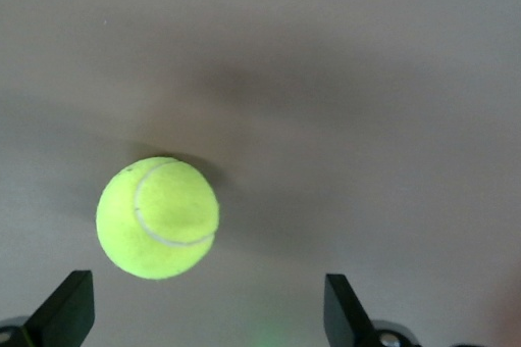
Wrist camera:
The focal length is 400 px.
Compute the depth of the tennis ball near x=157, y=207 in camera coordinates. About 185 mm
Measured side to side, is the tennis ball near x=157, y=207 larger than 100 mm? No
